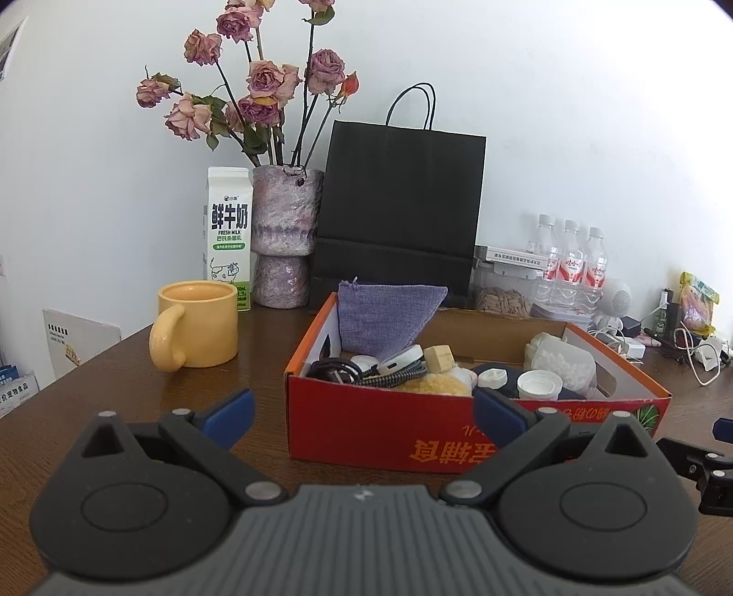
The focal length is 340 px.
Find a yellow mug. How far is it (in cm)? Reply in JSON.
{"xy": [194, 329], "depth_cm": 32.4}
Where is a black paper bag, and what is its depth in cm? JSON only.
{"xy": [401, 201], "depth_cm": 52.2}
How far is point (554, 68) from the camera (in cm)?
51.9
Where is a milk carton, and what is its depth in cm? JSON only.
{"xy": [227, 214], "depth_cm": 48.6}
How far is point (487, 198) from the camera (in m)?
0.608
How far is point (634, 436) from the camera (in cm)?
6.7
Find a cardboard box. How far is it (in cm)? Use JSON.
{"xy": [347, 425], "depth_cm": 21.4}
